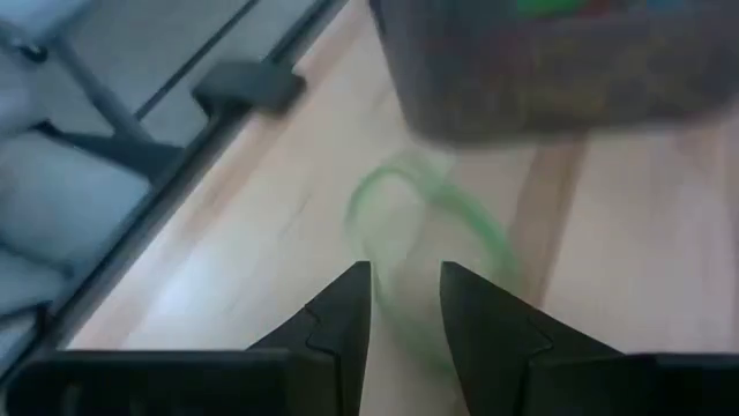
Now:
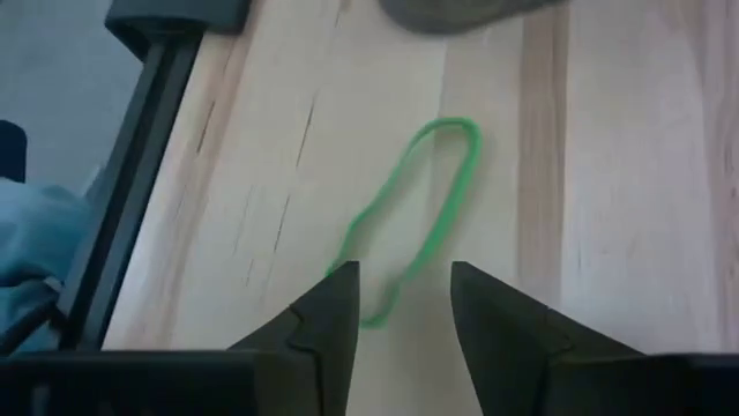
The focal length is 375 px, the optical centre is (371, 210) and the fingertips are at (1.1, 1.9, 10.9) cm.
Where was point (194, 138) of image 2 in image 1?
[211, 192]
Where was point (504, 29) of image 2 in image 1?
[515, 152]
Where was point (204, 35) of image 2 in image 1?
[253, 114]
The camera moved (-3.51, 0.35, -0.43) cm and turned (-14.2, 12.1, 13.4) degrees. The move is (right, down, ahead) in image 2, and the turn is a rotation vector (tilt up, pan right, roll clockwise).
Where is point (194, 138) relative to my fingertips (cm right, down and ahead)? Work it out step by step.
Match in image 1: (211, 192)
Lens distortion: small
Without the rotation = (211, 192) rotated by (14.2, -12.1, -13.4) degrees = (88, 143)
Parallax in x = 88 - 194 = -106 px
Pixels from centre = 88 - 371 = -283 px
Depth = (focal length · move right - pixels from centre · move ahead) / parallax = (375 · (-3.51) - (-283) · (-0.43)) / (-106) = (-1316.25 - 121.69) / (-106) = -1437.94 / (-106) = 13.6 cm
Right of the camera = (x - centre x) · depth / focal length = (194 - 371) · 13.6 / 375 = -6.4 cm
Down from the camera = (y - centre y) · depth / focal length = (138 - 210) · 13.6 / 375 = -2.6 cm
From the fingertips = (right, down, depth) - fingertips = (-6.4, -2.6, 13.6) - (1.1, 1.9, 10.9) = (-7.5, -4.5, 2.7) cm
Between the fingers? no
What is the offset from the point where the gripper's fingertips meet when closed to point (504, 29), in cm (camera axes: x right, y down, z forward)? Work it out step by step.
Match in image 1: (515, 152)
Lens distortion: small
Without the rotation = (515, 152) rotated by (14.2, -12.1, -13.4) degrees = (409, 33)
Parallax in x = 409 - 504 = -95 px
Pixels from centre = 409 - 371 = 38 px
Depth = (focal length · move right - pixels from centre · move ahead) / parallax = (375 · (-3.51) - 38 · (-0.43)) / (-95) = (-1316.25 - (-16.34)) / (-95) = -1299.91 / (-95) = 13.7 cm
Right of the camera = (x - centre x) · depth / focal length = (504 - 371) · 13.7 / 375 = 4.9 cm
Down from the camera = (y - centre y) · depth / focal length = (29 - 210) · 13.7 / 375 = -6.6 cm
From the fingertips = (right, down, depth) - fingertips = (4.9, -6.6, 13.7) - (1.1, 1.9, 10.9) = (3.8, -8.5, 2.8) cm
Between the fingers? no
